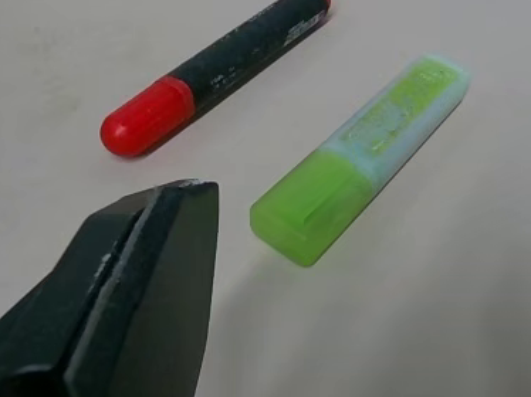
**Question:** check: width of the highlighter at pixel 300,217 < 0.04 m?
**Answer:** yes

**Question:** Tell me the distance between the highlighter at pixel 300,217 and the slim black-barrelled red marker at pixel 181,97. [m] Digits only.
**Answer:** 0.063

